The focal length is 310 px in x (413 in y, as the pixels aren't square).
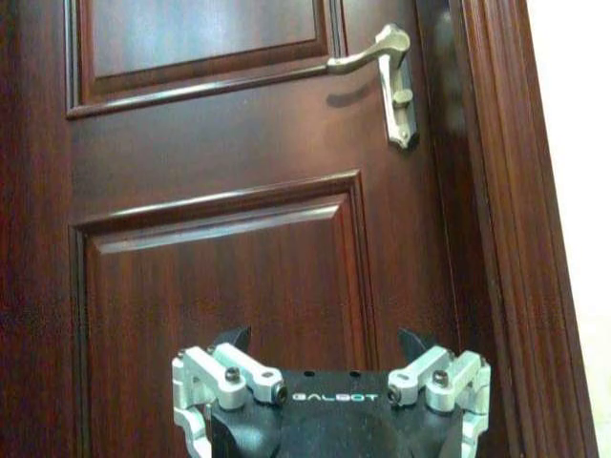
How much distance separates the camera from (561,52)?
36.8cm

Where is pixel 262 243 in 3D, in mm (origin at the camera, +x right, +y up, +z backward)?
(-72, -12, -462)

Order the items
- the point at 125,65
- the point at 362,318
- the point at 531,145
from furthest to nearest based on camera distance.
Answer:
the point at 125,65, the point at 362,318, the point at 531,145

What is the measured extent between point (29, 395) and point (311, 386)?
1.747 feet

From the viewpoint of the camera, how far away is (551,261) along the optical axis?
32.5 centimetres

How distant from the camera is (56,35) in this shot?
1.641 ft

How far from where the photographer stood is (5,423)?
17.58 inches

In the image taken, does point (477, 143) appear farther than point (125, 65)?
No

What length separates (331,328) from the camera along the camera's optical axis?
450 millimetres

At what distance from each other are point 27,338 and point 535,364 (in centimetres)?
66.8

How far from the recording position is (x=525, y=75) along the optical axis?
345mm

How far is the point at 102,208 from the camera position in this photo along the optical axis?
472 millimetres

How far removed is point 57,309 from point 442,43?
61.7 cm

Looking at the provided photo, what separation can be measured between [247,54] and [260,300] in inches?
11.33

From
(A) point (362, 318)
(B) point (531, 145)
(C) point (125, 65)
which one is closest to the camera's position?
(B) point (531, 145)

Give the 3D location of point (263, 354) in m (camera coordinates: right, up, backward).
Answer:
(-0.067, -0.133, -0.451)

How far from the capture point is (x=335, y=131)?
469 mm

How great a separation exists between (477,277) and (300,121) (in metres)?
0.291

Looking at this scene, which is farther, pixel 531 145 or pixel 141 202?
pixel 141 202

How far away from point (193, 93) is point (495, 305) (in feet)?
1.542

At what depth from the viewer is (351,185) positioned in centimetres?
46.2

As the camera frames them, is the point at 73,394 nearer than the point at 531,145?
No

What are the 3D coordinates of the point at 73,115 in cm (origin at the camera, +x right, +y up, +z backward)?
(-37.2, 13.8, -48.5)
